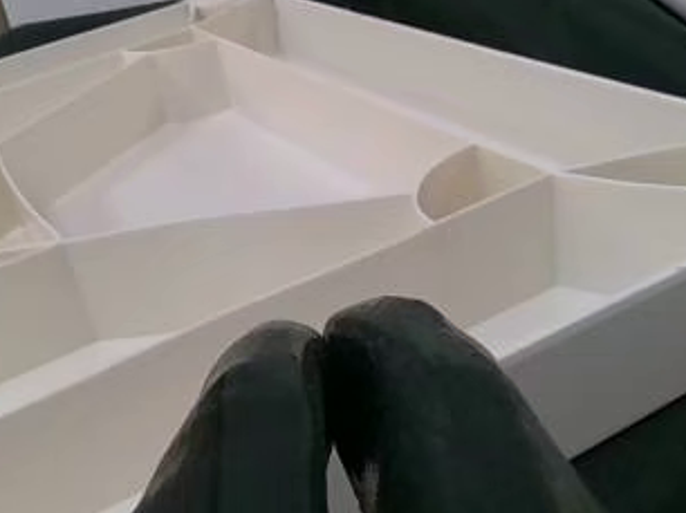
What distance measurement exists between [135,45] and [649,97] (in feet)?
0.829

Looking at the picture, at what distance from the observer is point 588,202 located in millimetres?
232

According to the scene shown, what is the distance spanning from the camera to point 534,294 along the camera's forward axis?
240mm

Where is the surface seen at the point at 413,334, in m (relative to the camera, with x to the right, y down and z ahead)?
(0.006, 0.007, 0.085)

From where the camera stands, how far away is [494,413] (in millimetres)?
73

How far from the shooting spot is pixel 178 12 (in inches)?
18.24

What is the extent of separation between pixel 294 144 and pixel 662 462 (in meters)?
0.216

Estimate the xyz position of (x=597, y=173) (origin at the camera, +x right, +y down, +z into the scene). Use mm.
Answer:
(65, -22, 243)

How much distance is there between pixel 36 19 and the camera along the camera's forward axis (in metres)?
0.684

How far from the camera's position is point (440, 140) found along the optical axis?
29.4 cm

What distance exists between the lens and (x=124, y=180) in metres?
0.366

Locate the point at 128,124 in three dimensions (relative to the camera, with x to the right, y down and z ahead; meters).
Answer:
(-0.095, -0.059, 0.394)

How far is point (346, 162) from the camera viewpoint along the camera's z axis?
1.130 ft

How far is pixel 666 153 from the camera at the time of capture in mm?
240
